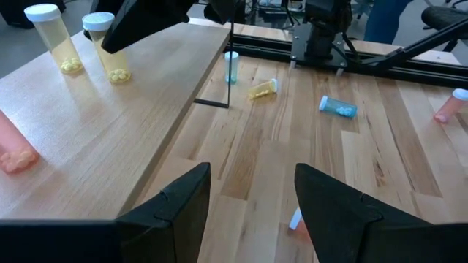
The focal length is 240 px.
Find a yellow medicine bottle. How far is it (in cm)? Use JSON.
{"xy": [42, 14], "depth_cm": 21.2}
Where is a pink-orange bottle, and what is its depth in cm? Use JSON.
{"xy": [449, 105], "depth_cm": 41.2}
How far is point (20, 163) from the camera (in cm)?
16.2
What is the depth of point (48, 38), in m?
0.225
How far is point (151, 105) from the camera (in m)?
0.216
